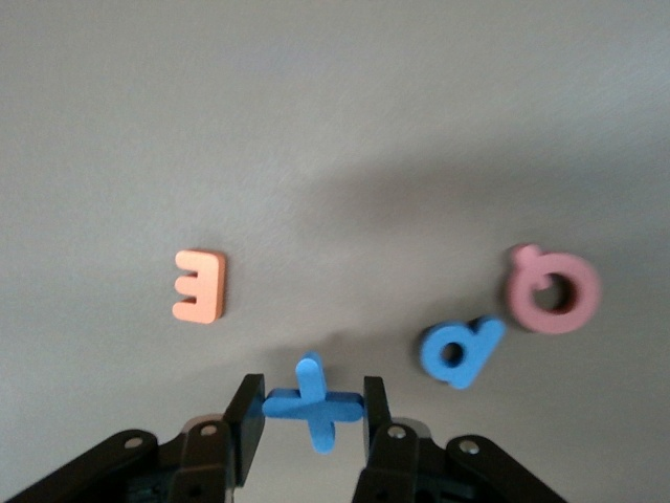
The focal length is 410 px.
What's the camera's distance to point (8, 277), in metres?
~0.198 metres.

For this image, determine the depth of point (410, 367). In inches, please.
~7.1 inches.

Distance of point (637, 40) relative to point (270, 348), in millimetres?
~192 millimetres.

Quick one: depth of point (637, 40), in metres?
~0.151 metres.

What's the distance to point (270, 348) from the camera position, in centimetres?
~18.6 centimetres.

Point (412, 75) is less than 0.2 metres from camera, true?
Yes.

